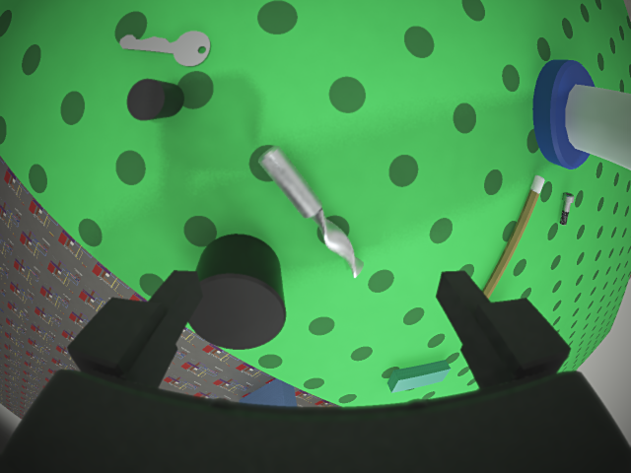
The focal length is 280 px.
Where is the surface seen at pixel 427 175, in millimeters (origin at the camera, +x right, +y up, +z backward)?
(67, 36, -153)

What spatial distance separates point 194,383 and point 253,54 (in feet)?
5.146

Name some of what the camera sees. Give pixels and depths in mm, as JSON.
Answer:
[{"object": "pencil", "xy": [515, 236], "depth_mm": 183}, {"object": "cylinder", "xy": [239, 294], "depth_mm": 117}, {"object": "block", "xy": [418, 375], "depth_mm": 231}, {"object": "cap", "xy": [154, 100], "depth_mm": 86}, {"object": "key", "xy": [178, 48], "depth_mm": 98}, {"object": "bolt", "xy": [565, 209], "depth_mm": 182}]

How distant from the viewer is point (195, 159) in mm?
127

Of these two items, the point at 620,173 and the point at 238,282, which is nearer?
the point at 238,282

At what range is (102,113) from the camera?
10.4 cm

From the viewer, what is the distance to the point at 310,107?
126 millimetres

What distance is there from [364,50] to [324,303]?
15.4cm

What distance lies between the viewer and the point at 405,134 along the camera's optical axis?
0.458 feet

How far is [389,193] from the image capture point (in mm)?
154

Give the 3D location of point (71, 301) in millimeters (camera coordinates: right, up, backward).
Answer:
(-1134, -300, -904)

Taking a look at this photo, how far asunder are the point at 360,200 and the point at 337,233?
0.023m

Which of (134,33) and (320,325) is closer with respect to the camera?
(134,33)

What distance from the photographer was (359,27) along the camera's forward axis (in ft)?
0.360

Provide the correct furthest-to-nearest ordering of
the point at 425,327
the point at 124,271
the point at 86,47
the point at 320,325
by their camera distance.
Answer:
1. the point at 425,327
2. the point at 320,325
3. the point at 124,271
4. the point at 86,47

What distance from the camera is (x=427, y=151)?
0.479ft

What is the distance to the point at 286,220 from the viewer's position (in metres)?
0.151

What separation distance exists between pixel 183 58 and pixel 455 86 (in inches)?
5.75
